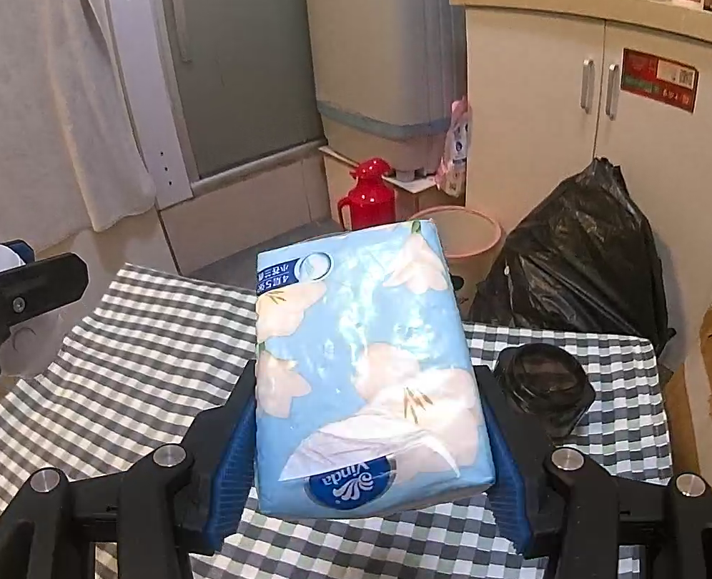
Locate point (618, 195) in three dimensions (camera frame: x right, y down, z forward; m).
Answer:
(0.450, -0.155, 0.650)

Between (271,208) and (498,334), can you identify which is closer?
(498,334)

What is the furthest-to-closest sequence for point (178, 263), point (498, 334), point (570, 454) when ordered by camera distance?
1. point (178, 263)
2. point (498, 334)
3. point (570, 454)

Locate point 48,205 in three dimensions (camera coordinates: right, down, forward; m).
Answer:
(-0.849, -0.214, 0.990)

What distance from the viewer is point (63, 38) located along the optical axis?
2.583ft

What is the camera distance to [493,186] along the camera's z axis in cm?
100.8

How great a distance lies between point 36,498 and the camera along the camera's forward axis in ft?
0.197

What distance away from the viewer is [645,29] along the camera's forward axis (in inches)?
20.42

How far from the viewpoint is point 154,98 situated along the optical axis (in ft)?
3.518

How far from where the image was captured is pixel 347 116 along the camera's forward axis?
1195mm

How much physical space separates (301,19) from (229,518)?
1.419m

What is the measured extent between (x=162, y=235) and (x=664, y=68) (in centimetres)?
134.6

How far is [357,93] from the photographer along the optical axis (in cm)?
111.7

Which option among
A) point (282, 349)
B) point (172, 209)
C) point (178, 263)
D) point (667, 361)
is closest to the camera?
point (282, 349)

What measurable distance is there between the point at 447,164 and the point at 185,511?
1096mm

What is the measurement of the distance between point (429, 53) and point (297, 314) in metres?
1.018

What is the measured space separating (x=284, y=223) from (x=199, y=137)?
43.7 cm

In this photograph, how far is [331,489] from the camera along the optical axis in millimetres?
84

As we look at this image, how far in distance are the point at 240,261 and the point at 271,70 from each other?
63.0 centimetres

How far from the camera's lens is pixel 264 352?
10.6 centimetres

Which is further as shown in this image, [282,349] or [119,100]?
[119,100]

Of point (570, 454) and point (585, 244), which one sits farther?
point (585, 244)

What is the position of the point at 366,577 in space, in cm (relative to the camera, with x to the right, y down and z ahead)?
(0.5, 17.1, 22.2)
